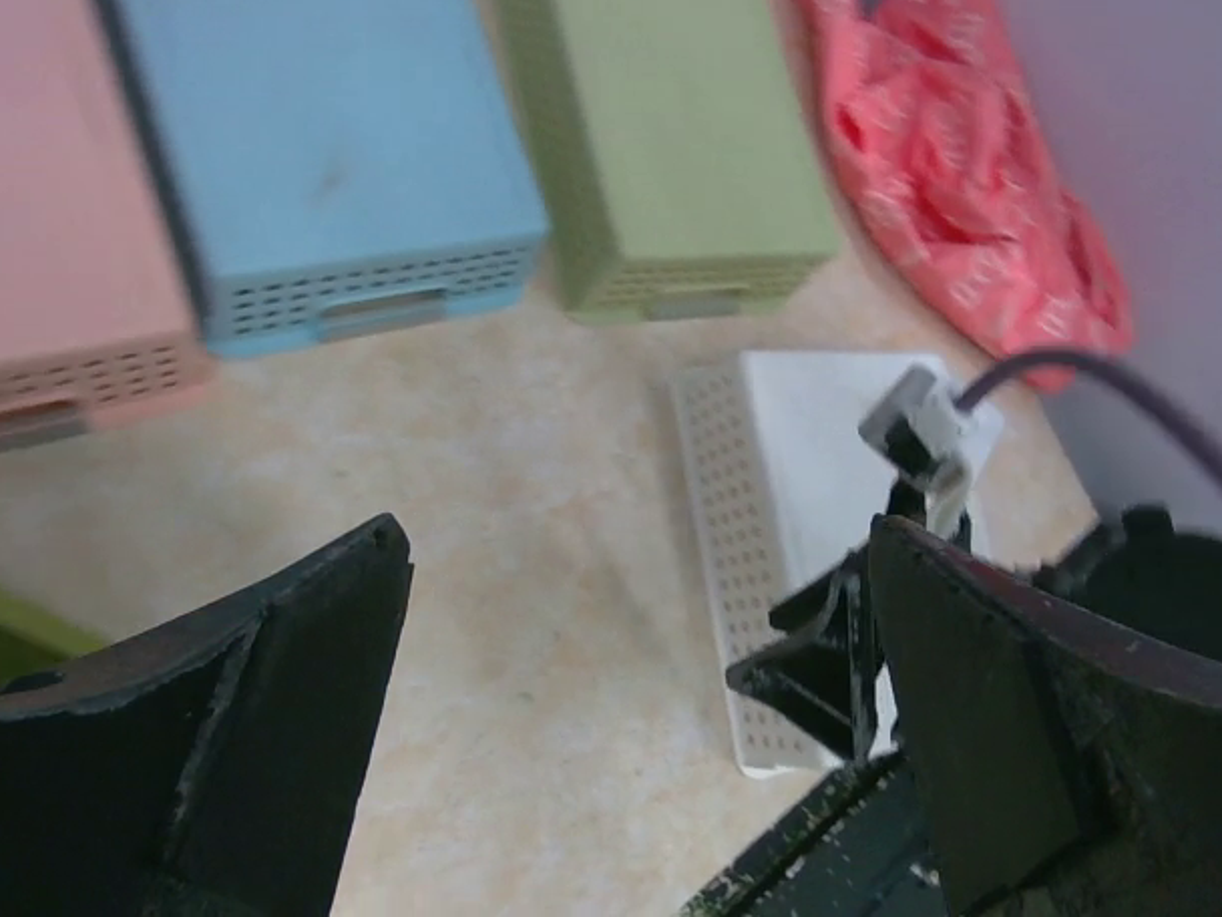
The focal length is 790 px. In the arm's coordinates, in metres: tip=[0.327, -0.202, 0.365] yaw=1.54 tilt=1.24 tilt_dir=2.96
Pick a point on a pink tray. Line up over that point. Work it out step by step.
Pink tray: pixel (91, 344)
Going straight down, the gripper lands at: (394, 652)
Gap right in the image ≈ -0.160 m
Gap up in the image ≈ 0.122 m
Image right, in the arm's axes = (cos(yaw), sin(yaw)) = (cos(1.54), sin(1.54)) = (0.031, 1.000)
Image up, in the arm's axes = (-sin(yaw), cos(yaw)) = (-1.000, 0.031)
Move = gap right * image right + gap up * image up = -0.160 * (0.031, 1.000) + 0.122 * (-1.000, 0.031) = (-0.127, -0.156) m
Target = tip + move = (0.327, -0.202) + (-0.127, -0.156) = (0.200, -0.358) m
Distance to move = sqrt((-0.127)^2 + (-0.156)^2) = 0.201 m
Already lined up (within 0.02 m)? 0.201 >= 0.02, so no
